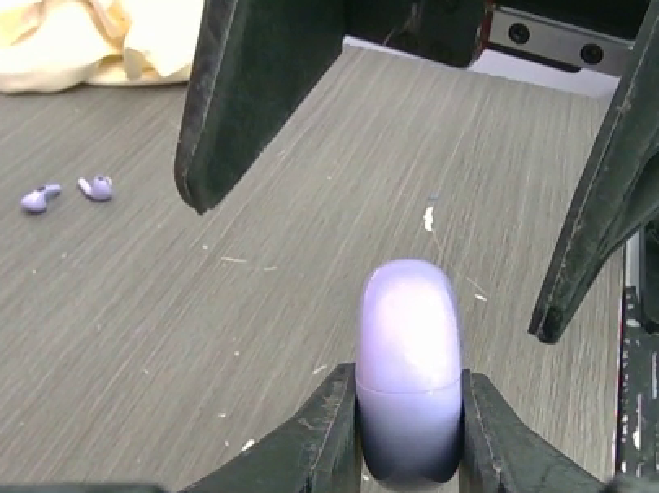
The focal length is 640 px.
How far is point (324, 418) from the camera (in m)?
0.11
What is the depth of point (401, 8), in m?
0.17
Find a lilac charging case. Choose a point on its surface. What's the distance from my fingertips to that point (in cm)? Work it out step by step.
Where the fingertips would meet: pixel (405, 381), depth ≈ 14.9 cm
Lilac charging case: pixel (409, 342), depth ≈ 11.6 cm
Forward = object depth - fingertip depth = 11.6 - 14.9 = -3.3 cm
Right of the fingertips ≈ 0.1 cm
Down from the fingertips ≈ -1.1 cm
Distance = √(forward² + right² + down²) = √((-3.3)² + 0.1² + (-1.1)²) = 3.5 cm
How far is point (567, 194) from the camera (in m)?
0.53
